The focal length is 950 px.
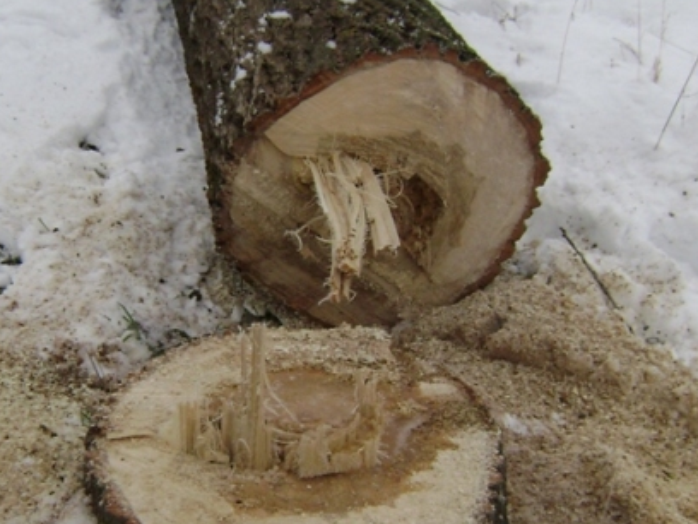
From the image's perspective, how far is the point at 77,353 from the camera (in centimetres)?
230

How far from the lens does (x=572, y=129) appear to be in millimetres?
2931

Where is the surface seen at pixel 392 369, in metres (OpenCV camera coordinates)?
(0.09, 0.23, 2.06)

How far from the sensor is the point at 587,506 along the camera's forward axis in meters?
1.97

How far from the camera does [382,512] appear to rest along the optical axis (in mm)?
1650

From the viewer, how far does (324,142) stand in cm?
222

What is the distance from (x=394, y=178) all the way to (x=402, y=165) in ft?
0.15

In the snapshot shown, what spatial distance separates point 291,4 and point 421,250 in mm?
712

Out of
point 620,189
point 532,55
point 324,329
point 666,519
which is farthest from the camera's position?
point 532,55

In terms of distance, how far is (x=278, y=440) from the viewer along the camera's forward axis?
5.85 ft

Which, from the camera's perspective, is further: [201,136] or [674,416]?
[201,136]

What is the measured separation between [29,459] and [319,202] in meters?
0.84

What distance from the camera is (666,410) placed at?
220cm

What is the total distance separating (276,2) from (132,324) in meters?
0.90

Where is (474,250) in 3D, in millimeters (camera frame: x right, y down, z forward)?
(323, -29, 2440)

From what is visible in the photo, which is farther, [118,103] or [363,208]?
[118,103]

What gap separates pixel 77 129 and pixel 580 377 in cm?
161

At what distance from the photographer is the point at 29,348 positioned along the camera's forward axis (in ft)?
7.44

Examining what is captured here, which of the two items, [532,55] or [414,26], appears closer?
[414,26]

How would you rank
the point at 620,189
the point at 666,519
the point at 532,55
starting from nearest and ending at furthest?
1. the point at 666,519
2. the point at 620,189
3. the point at 532,55

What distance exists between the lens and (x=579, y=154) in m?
2.86

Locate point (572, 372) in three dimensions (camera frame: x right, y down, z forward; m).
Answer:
(0.54, 0.27, 2.30)

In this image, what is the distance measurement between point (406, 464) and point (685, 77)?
1966mm
